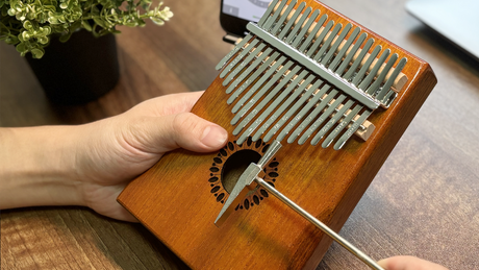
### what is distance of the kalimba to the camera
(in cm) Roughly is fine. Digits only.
36

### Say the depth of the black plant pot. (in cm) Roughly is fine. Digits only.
47

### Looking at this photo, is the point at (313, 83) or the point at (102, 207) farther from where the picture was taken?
point at (102, 207)

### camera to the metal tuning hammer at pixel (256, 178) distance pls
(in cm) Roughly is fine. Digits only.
36

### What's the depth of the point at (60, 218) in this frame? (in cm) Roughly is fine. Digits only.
45

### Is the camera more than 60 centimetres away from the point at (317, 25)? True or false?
false

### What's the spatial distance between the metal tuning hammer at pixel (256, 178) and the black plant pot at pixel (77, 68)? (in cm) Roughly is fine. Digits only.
20

